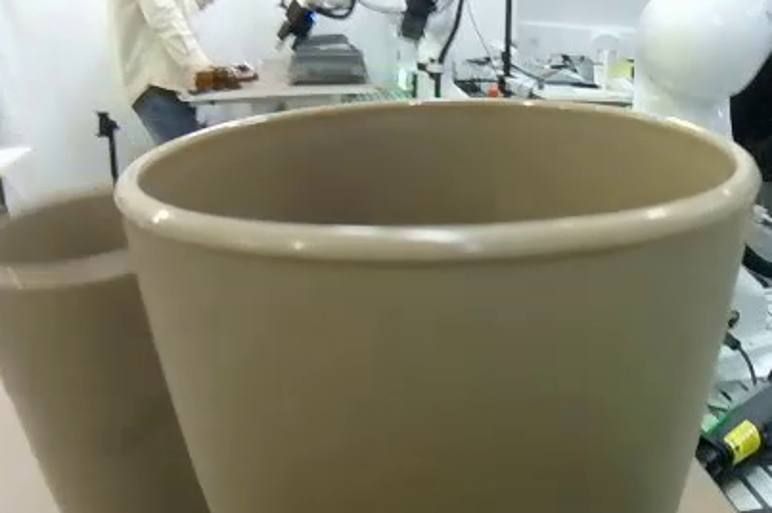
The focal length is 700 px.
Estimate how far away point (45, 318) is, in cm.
16.0
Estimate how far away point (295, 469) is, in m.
0.07
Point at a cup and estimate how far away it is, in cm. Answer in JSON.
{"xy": [437, 318], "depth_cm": 5.5}
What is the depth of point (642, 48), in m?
0.63
